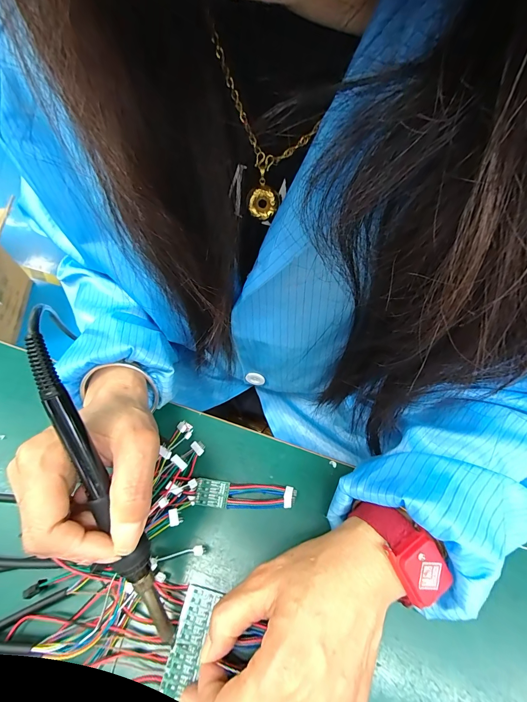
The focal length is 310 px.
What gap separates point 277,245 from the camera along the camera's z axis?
0.567ft

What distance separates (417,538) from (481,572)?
3.3cm

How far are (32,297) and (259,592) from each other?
5.766 feet

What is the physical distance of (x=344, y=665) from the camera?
0.159m

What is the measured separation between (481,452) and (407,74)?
22.4 cm

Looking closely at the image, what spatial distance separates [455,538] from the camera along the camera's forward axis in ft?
0.548

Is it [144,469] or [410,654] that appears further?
[410,654]

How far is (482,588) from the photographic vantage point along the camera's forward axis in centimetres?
17.1

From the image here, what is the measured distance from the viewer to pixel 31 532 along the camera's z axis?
14.9 cm

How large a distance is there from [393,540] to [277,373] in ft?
0.486

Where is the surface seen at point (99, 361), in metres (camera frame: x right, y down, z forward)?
(-0.123, 0.007, 0.231)

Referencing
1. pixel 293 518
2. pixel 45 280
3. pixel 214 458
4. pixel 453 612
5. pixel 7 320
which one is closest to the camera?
pixel 453 612

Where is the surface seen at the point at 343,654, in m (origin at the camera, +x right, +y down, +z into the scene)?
(0.041, 0.157, 0.160)

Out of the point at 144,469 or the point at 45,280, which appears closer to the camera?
the point at 144,469

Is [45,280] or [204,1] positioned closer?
[204,1]

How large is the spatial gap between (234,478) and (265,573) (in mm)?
80

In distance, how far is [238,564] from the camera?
0.229m

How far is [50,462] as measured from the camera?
0.163 metres

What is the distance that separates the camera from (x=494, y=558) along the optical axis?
0.167 metres

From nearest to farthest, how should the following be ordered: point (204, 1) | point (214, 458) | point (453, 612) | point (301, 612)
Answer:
point (204, 1), point (301, 612), point (453, 612), point (214, 458)

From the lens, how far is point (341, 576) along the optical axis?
179 millimetres

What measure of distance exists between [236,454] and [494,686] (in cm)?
22.2

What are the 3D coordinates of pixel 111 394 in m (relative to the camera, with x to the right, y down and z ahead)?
(-0.111, 0.032, 0.225)
